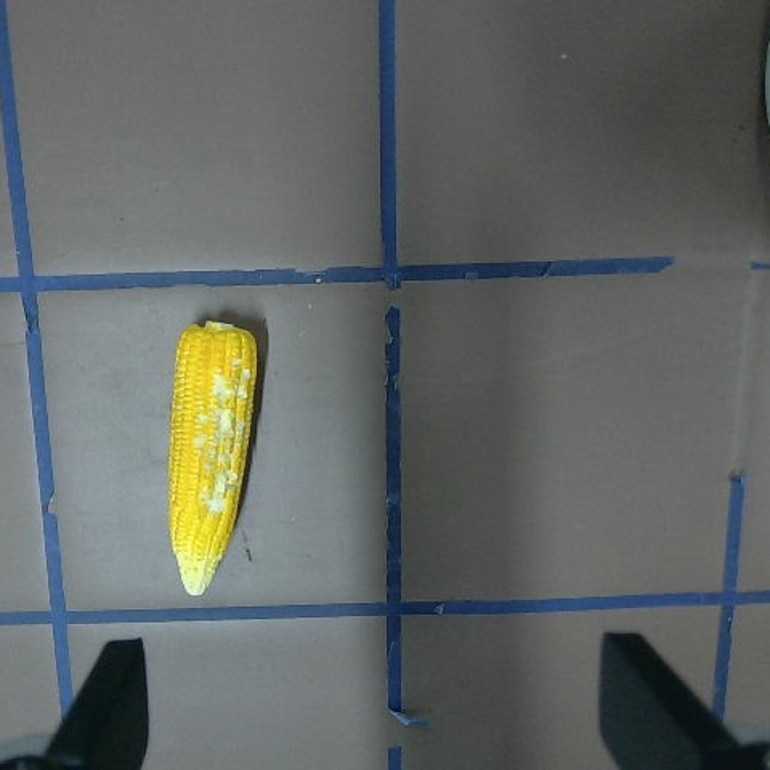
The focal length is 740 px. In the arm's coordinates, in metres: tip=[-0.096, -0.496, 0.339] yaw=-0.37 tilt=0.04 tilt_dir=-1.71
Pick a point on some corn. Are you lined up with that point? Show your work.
Corn: at (214, 389)
Where the gripper would land: (326, 396)
Offset right in the picture ~ -0.071 m
Offset up in the picture ~ 0.013 m
Picture right, in the arm's axes = (cos(yaw), sin(yaw)) = (cos(-0.37), sin(-0.37)) = (0.932, -0.362)
Picture up, in the arm's axes = (-sin(yaw), cos(yaw)) = (0.362, 0.932)
Move = offset right * picture right + offset up * picture up = -0.071 * (0.932, -0.362) + 0.013 * (0.362, 0.932) = (-0.061, 0.038) m
Target = tip + move = (-0.096, -0.496) + (-0.061, 0.038) = (-0.157, -0.458) m
Length of the move = sqrt((-0.061)**2 + 0.038**2) = 0.072 m
Lined up (within 0.02 m)? 0.072 >= 0.02, so no
